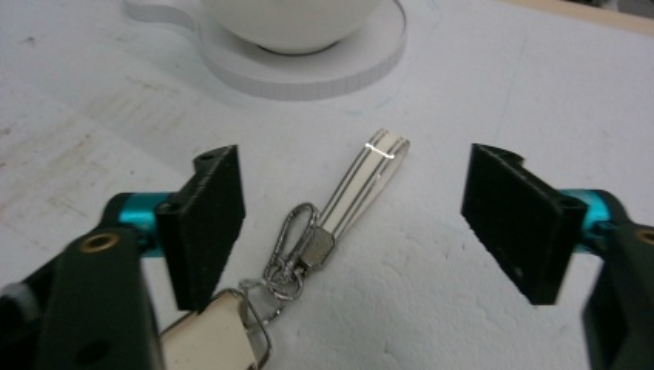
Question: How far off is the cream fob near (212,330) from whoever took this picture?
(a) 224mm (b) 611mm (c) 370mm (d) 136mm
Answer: d

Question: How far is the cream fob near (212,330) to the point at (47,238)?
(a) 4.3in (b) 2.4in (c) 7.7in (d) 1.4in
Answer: a

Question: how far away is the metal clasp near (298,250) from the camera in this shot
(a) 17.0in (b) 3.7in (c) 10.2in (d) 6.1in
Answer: d

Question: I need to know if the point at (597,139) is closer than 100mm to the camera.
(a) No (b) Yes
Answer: a

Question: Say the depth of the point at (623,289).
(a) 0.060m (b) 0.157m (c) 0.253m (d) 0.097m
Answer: a

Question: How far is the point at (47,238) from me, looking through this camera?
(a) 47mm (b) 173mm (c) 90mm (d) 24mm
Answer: b

